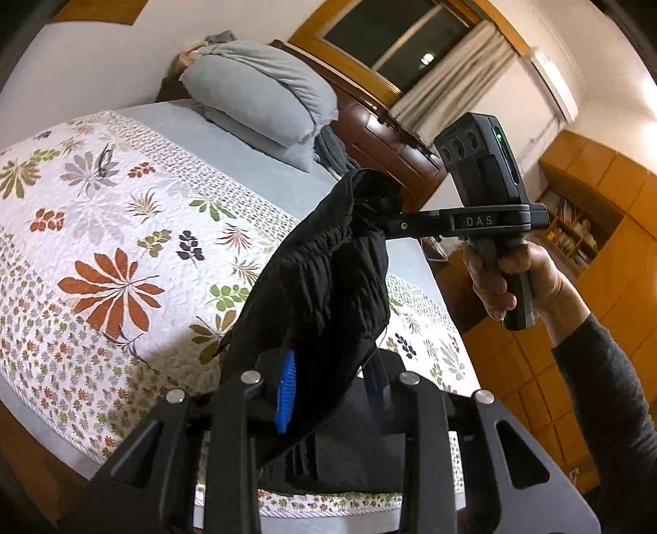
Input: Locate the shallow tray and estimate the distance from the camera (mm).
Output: I don't see a shallow tray.
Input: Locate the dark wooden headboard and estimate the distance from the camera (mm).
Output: 381,136, 1771 mm
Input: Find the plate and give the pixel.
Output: I can't tell, because I don't see any plate.
